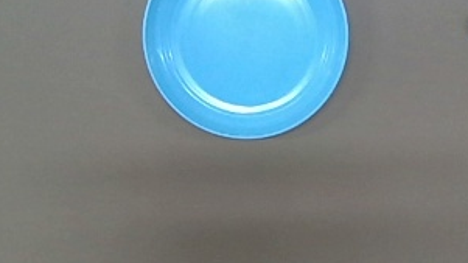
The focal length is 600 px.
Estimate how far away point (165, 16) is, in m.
0.582
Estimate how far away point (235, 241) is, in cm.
62.8
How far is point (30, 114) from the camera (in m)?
0.608
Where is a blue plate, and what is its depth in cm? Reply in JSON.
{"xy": [244, 19], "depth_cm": 59.2}
